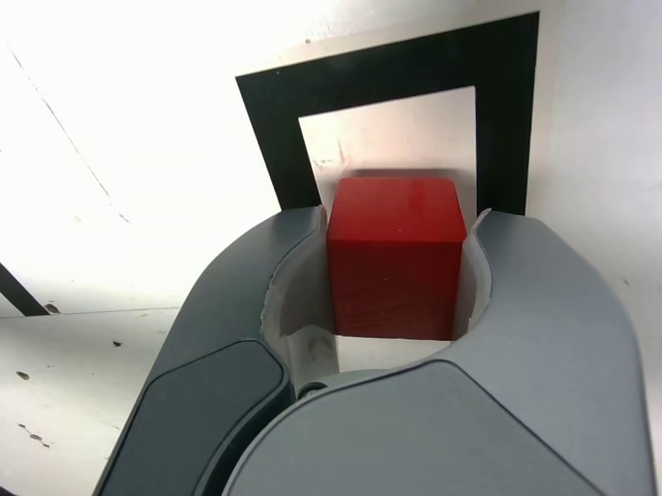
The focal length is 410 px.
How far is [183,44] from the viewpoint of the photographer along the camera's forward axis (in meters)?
0.136

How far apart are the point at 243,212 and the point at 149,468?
129mm

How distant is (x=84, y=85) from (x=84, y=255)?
0.094m

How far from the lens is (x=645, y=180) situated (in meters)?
0.144

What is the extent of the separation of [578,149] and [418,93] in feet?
0.198

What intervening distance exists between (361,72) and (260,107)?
0.127 feet

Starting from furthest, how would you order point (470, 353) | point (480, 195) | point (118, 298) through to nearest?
point (118, 298) → point (480, 195) → point (470, 353)

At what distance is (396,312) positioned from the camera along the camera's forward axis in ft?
0.412

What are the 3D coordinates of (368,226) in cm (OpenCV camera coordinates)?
(1.2, -0.6, 11.8)

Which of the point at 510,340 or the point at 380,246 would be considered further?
the point at 380,246

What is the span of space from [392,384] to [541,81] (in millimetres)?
117

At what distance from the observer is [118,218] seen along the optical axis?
0.189 m

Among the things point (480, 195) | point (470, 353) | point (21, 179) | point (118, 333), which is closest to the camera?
point (470, 353)

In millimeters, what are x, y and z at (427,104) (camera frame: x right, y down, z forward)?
(34, -49, 138)

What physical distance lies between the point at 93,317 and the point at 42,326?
0.044 m

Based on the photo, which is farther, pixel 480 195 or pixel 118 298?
pixel 118 298

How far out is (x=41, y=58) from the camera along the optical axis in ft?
0.478

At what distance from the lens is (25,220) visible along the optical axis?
198 mm

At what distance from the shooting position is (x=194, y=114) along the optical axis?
0.151 m

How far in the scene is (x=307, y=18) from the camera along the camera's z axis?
12.6 cm

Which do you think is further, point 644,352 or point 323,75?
point 644,352

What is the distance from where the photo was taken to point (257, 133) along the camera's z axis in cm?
15.3

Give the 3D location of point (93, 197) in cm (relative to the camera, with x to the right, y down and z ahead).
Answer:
(-10.7, -2.3, 18.3)
